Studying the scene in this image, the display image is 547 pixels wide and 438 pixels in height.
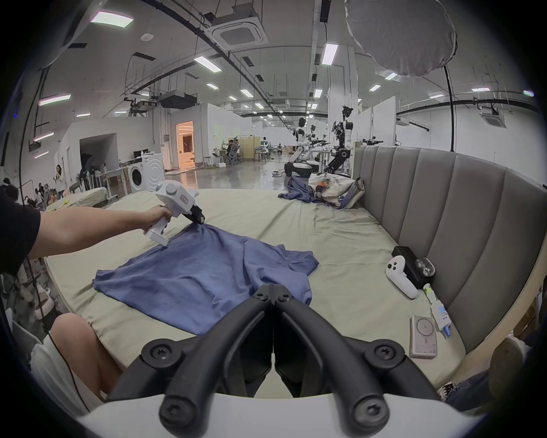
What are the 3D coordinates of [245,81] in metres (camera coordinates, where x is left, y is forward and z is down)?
(1.238, 5.384, -6.020)

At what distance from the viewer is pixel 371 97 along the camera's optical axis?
490.6cm

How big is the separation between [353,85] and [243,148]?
209.07 inches

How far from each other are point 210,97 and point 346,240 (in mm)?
8412

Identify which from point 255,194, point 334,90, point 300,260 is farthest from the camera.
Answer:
point 334,90

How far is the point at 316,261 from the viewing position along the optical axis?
41.9 centimetres

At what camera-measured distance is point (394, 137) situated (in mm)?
1790

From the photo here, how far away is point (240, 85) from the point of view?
5.537m

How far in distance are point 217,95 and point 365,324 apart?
860.7 centimetres

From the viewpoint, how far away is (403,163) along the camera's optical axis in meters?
0.439

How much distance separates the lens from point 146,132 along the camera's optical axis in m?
5.294

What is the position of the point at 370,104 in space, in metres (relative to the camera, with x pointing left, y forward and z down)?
(-4.267, 5.116, -5.064)

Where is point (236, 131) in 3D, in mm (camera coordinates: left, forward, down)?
(1736, 6833, -4122)

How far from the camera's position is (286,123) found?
251.55 inches

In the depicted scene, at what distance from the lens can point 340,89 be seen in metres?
4.340

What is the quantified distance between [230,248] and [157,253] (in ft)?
0.788

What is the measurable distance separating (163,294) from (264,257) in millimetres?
270

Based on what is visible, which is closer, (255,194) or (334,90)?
(255,194)

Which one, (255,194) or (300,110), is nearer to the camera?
(255,194)

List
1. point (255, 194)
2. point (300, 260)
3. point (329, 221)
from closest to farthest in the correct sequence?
point (300, 260), point (329, 221), point (255, 194)

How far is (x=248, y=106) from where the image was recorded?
6.406 metres

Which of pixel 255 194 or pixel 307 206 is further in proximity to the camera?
pixel 255 194

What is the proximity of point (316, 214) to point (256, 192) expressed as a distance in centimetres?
50.6
